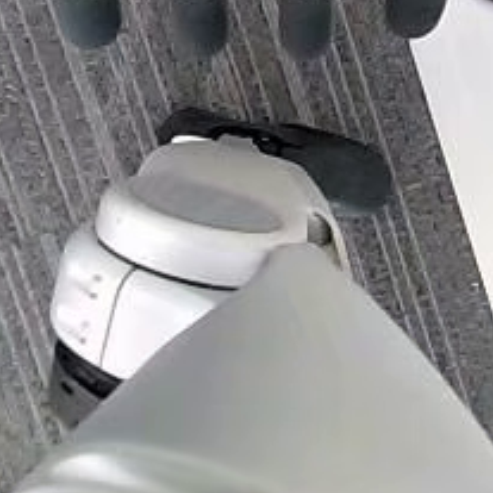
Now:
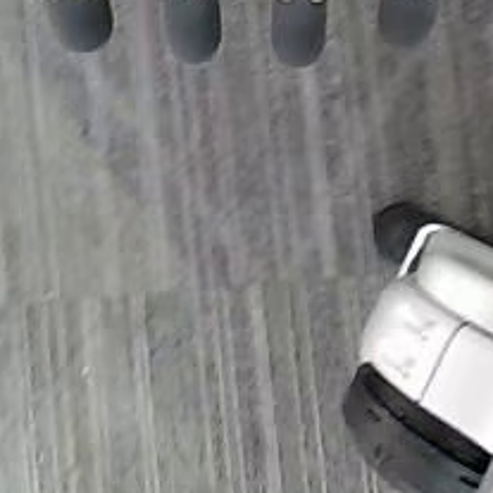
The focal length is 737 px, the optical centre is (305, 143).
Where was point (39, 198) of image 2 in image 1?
out of view
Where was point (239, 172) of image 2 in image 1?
out of view
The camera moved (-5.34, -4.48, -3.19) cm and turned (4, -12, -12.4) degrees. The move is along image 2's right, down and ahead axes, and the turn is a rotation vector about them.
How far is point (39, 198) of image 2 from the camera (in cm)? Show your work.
Match in image 1: out of view, so can't triangulate
Depth: about 70.5 cm
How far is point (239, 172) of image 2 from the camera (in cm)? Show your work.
Match in image 1: out of view, so can't triangulate
Depth: about 67.7 cm
